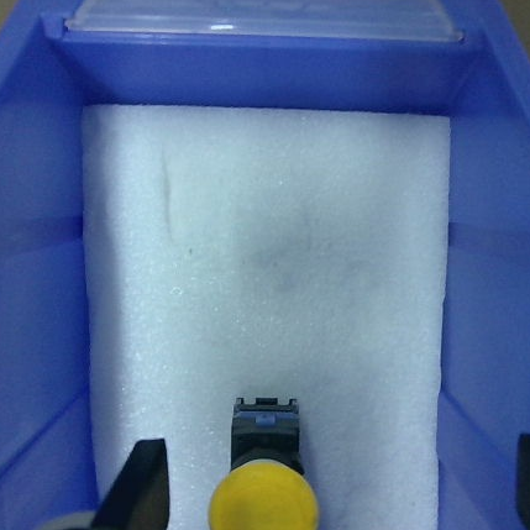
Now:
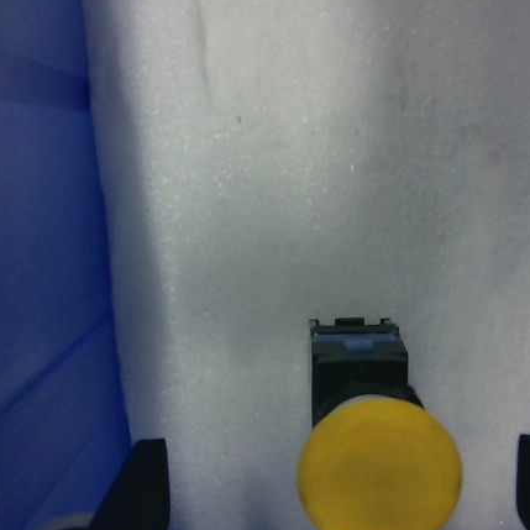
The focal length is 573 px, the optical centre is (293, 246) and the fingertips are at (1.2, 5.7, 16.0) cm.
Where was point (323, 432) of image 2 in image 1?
[225, 483]
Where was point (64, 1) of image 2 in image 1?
[70, 167]
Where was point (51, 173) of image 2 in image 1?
[52, 290]
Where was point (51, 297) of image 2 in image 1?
[47, 378]
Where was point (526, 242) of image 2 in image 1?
[398, 346]
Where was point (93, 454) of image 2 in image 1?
[68, 496]
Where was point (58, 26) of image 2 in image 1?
[64, 186]
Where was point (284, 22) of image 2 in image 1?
[226, 186]
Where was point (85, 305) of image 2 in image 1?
[70, 383]
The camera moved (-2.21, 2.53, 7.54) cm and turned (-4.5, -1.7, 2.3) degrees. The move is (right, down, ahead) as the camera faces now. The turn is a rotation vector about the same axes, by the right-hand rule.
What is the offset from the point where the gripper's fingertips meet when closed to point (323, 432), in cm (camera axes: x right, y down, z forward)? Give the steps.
Match in image 1: (225, 483)
Lens distortion: small
Without the rotation = (225, 483) rotated by (4.5, 1.7, -2.3) degrees = (252, 433)
Shift in x = 252 - 323 = -71 px
Pixels from centre = 252 - 293 = -41 px
Depth = (focal length · move right - pixels from centre · move ahead) / shift = (573 · (-2.21) - (-41) · 7.54) / (-71) = (-1266.33 - (-309.14)) / (-71) = -957.19 / (-71) = 13.5 cm
Right of the camera = (x - centre x) · depth / focal length = (323 - 293) · 13.5 / 573 = 0.7 cm
Down from the camera = (y - centre y) · depth / focal length = (432 - 246) · 13.5 / 573 = 4.4 cm
From the fingertips = (right, down, depth) - fingertips = (0.7, 4.4, 13.5) - (1.2, 5.7, 16.0) = (-0.5, -1.3, -2.5) cm
Would the fingertips close on that exact spot? maybe
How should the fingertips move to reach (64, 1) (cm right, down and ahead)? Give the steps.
Match in image 1: (70, 167)
Lens distortion: small
Without the rotation = (70, 167) rotated by (4.5, 1.7, -2.3) degrees = (83, 130)
Shift in y = 130 - 1 = 129 px
Pixels from centre = 130 - 246 = -116 px
Depth = (focal length · move down - pixels from centre · move ahead) / shift = (573 · 2.53 - (-116) · 7.54) / 129 = (1449.69 - (-874.64)) / 129 = 2324.33 / 129 = 18.0 cm
Right of the camera = (x - centre x) · depth / focal length = (64 - 293) · 18.0 / 573 = -7.2 cm
Down from the camera = (y - centre y) · depth / focal length = (1 - 246) · 18.0 / 573 = -7.7 cm
From the fingertips = (right, down, depth) - fingertips = (-7.2, -7.7, 18.0) - (1.2, 5.7, 16.0) = (-8.4, -13.4, 2.0) cm
Would the fingertips close on that exact spot? no
